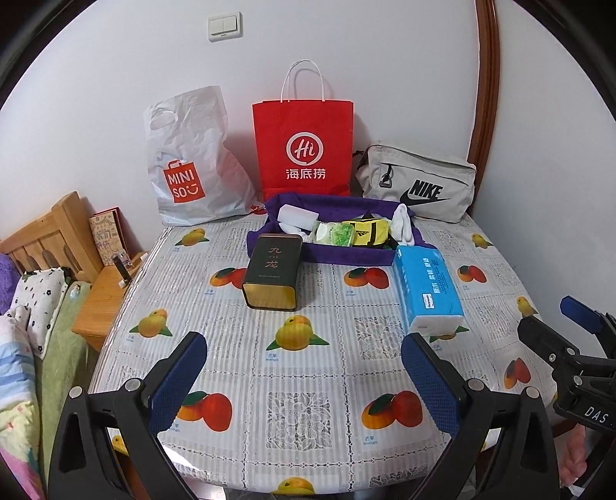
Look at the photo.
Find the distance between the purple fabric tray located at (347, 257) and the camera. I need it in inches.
17.2 inches
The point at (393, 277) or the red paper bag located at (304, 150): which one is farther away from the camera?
the red paper bag located at (304, 150)
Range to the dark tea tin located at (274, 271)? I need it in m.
0.347 metres
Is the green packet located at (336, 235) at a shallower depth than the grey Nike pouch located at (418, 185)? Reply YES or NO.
YES
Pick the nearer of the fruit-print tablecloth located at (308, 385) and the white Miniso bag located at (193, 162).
the fruit-print tablecloth
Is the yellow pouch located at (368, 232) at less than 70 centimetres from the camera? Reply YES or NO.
YES
